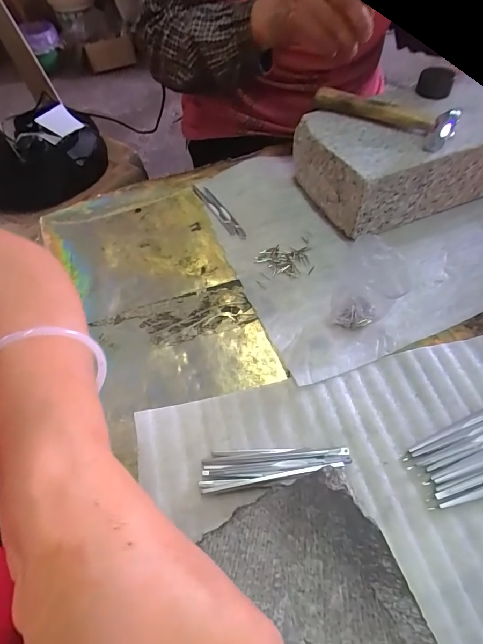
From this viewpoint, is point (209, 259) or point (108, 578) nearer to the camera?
point (108, 578)

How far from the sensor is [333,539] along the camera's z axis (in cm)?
20.3

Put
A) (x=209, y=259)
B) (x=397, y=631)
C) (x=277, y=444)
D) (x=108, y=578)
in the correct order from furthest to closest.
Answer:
(x=209, y=259)
(x=277, y=444)
(x=397, y=631)
(x=108, y=578)

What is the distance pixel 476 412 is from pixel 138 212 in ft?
1.353

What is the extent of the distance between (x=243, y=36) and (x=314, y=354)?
382mm

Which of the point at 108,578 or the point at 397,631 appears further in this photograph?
the point at 397,631

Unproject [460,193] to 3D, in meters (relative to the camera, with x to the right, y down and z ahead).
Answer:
(0.249, -0.146, 0.425)

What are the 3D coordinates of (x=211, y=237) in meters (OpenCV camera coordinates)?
(-0.035, -0.098, 0.432)

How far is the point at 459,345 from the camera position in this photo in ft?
1.083

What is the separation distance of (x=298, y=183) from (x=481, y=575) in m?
0.417

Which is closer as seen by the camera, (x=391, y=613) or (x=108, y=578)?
(x=108, y=578)

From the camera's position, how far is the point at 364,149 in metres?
0.372

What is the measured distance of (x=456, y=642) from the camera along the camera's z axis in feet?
0.716

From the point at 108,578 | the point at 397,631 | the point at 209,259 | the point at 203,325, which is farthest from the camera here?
the point at 209,259

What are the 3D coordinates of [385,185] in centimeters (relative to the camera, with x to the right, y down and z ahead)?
(13.9, -13.2, 36.0)

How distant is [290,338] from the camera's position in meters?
0.340

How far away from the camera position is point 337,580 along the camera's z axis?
0.192 m

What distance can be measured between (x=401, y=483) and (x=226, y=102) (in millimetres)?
604

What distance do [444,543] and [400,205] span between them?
0.309 m

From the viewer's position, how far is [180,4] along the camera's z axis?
1.620 feet

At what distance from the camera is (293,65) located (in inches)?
20.94

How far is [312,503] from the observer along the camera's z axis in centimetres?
21.3
